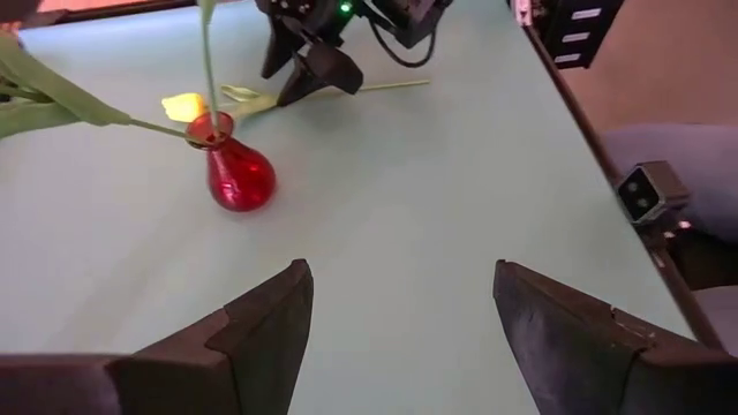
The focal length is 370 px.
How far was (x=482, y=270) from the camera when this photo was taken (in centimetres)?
35.0

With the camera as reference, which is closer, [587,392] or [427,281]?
[587,392]

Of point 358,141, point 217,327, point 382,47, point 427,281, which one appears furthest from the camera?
point 382,47

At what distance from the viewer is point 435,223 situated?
0.379 metres

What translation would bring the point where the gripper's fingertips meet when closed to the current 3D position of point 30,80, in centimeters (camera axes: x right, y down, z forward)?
(-19.2, -8.9, 8.7)

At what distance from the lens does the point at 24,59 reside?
19.6cm

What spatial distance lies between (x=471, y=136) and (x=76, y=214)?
45.3 centimetres

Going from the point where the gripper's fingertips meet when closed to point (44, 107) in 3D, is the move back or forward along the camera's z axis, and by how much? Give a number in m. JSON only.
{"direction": "forward", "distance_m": 0.091}

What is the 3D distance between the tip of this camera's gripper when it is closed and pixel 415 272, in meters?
0.249

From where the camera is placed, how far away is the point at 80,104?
0.219 metres

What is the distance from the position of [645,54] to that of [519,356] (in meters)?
2.163

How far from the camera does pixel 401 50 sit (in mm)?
515

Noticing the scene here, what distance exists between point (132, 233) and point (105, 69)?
0.296m

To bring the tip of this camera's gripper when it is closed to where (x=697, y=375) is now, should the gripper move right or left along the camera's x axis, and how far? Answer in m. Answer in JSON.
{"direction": "right", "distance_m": 0.032}

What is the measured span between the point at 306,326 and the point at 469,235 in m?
0.294

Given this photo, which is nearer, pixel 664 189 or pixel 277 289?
pixel 277 289

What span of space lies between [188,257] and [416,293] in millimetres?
231

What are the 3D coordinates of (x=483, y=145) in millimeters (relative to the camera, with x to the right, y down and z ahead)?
(126, -74, 423)

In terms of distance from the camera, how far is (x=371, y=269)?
358 millimetres

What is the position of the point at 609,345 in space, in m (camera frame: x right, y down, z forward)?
(0.040, 0.023, 0.062)

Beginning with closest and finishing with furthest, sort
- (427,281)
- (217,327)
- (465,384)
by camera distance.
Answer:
(217,327) → (465,384) → (427,281)

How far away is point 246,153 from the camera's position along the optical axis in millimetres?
363

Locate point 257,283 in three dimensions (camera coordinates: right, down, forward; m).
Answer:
(-0.110, 0.069, 0.359)

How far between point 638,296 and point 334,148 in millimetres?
335

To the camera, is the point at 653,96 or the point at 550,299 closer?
the point at 550,299

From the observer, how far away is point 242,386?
62 millimetres

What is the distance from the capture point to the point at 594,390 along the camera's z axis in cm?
6.6
